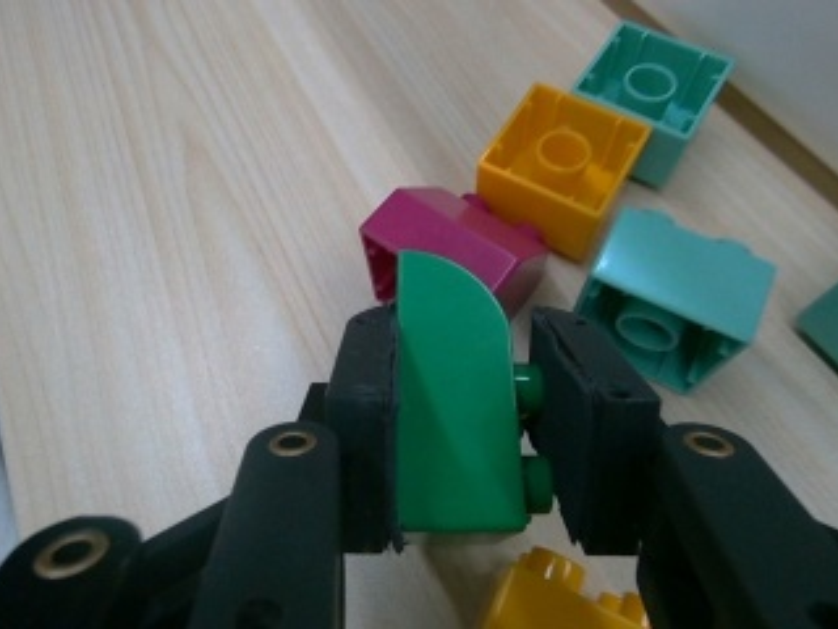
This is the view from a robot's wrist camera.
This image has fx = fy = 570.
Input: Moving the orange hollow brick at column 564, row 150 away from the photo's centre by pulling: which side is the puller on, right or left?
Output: right
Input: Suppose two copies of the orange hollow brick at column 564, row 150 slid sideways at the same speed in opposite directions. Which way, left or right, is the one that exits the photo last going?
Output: left
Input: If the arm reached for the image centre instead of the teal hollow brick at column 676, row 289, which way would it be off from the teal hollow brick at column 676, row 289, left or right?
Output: left
